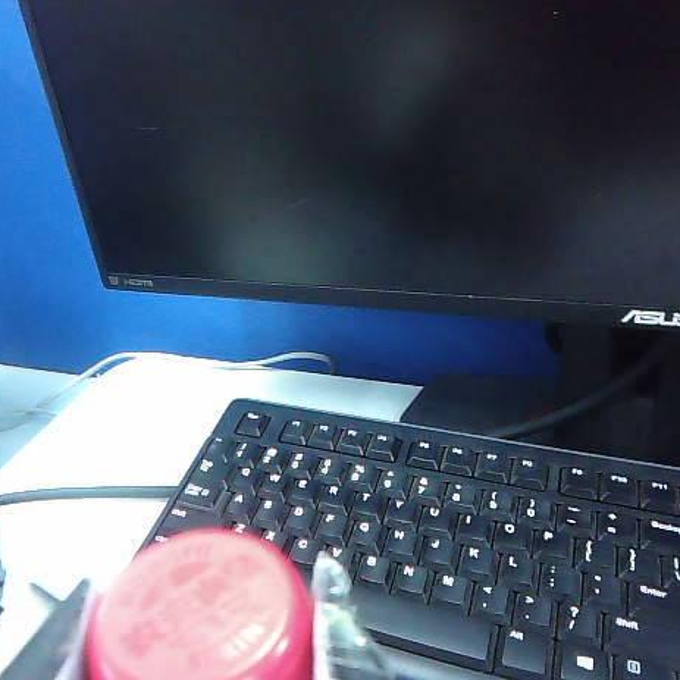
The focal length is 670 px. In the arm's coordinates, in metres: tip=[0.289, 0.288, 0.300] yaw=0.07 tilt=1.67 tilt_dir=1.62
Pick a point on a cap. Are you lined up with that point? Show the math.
Cap: pixel (199, 604)
Spot straight below the gripper: (206, 588)
Error right in the image ≈ -0.001 m
Error up in the image ≈ -0.003 m
Image right, in the arm's axes = (cos(yaw), sin(yaw)) = (cos(0.07), sin(0.07)) = (0.998, 0.070)
Image up, in the arm's axes = (-sin(yaw), cos(yaw)) = (-0.070, 0.998)
Move = error right × image right + error up × image up = -0.001 × (0.998, 0.070) + (-0.003) × (-0.070, 0.998) = (-0.001, -0.003) m
Target = tip + move = (0.289, 0.288) + (-0.001, -0.003) = (0.288, 0.285) m
Distance to move = √((-0.001)² + (-0.003)²) = 0.003 m
Lined up (within 0.02 m)? 0.003 < 0.02, so yes
